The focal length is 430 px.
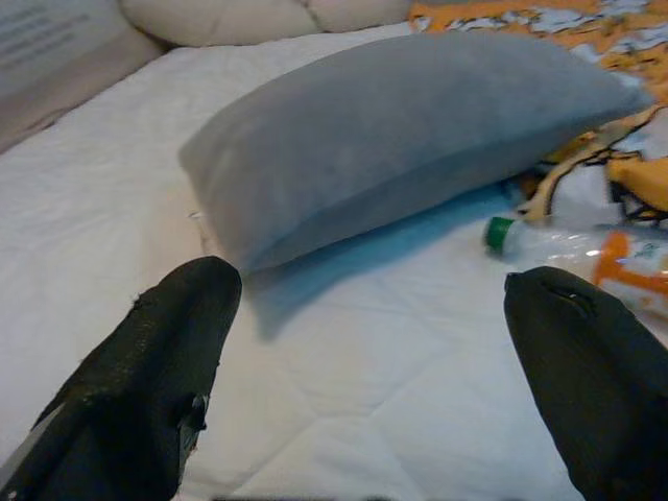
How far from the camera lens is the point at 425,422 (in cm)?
29.6

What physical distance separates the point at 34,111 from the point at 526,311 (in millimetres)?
1011

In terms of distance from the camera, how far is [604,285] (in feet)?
1.027

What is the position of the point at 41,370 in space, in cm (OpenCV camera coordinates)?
(-25.1, 10.1, 36.6)

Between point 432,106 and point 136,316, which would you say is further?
point 432,106

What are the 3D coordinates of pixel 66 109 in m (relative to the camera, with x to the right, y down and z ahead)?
(-0.555, -0.293, 0.883)

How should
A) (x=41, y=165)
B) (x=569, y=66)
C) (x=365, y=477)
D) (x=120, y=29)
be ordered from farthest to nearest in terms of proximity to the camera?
(x=120, y=29), (x=41, y=165), (x=569, y=66), (x=365, y=477)

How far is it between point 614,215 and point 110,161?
668 millimetres

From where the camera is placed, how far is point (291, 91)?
360 mm

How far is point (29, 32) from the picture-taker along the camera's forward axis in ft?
2.781

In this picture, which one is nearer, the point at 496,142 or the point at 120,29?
the point at 496,142

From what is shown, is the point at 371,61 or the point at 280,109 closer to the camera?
the point at 280,109

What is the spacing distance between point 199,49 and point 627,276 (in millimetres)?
1167

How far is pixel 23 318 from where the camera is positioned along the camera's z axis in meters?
0.411

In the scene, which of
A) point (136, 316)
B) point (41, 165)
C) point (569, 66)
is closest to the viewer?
point (136, 316)

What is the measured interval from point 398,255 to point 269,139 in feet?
0.526

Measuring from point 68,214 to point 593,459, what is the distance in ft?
2.043

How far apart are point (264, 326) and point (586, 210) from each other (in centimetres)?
30.0

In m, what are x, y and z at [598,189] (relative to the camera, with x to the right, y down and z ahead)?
(0.229, -0.054, 0.375)

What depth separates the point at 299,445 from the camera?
0.302 metres

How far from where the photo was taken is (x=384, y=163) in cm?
34.6

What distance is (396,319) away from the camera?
13.87 inches

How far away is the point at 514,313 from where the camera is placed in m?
0.099
